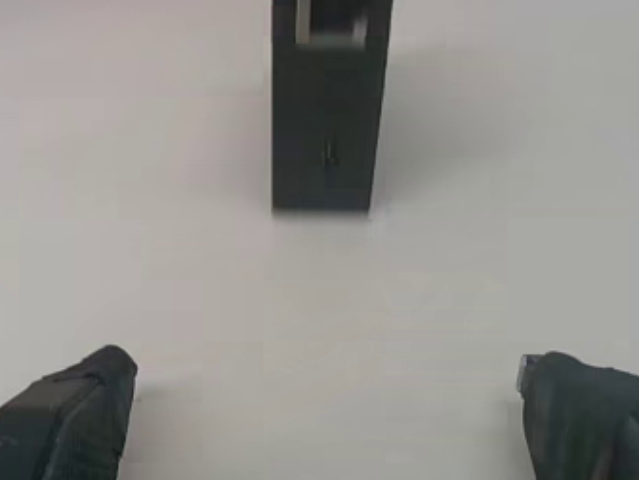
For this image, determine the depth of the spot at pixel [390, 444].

Close to 104 mm.

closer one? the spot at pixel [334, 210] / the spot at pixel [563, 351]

It's the spot at pixel [563, 351].

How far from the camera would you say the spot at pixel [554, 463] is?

Maybe 91 mm.

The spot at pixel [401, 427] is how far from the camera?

Looks like 106 mm.

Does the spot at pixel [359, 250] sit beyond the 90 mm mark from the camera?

Yep

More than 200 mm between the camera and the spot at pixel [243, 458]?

Nope

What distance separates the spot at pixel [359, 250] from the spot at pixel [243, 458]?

I'd say 52 mm.

